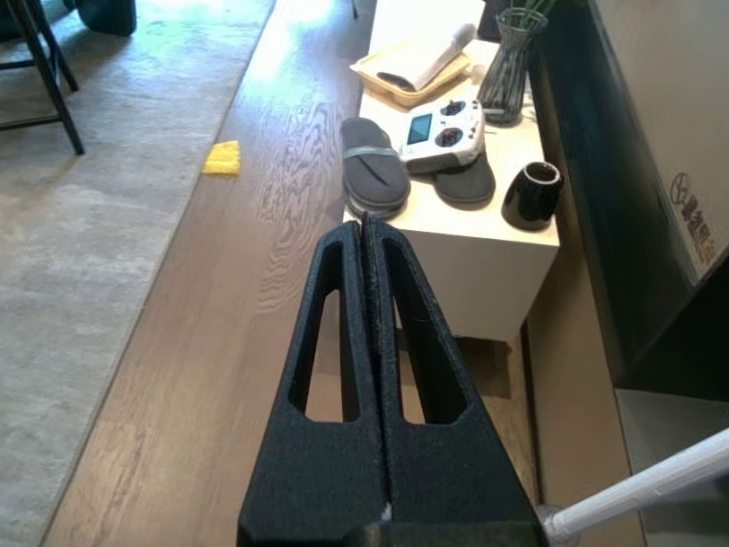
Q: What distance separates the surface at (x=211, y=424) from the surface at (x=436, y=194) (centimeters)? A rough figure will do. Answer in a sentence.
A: In the real scene, the surface at (x=211, y=424) and the surface at (x=436, y=194) are separated by 65 cm, point to point.
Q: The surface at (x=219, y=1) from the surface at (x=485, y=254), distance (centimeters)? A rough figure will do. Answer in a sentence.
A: The distance of the surface at (x=219, y=1) from the surface at (x=485, y=254) is about 195 cm.
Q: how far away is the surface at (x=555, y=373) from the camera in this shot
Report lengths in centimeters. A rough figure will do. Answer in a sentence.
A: The surface at (x=555, y=373) is at a depth of 115 cm.
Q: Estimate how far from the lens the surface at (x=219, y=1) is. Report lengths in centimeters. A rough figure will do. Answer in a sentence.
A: The camera sees the surface at (x=219, y=1) at a depth of 241 cm.
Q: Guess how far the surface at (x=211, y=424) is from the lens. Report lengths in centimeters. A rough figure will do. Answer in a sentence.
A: From the lens, the surface at (x=211, y=424) is about 118 cm away.
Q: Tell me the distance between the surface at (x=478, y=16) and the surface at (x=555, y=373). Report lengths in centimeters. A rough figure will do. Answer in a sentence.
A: The actual distance between the surface at (x=478, y=16) and the surface at (x=555, y=373) is close to 99 cm.
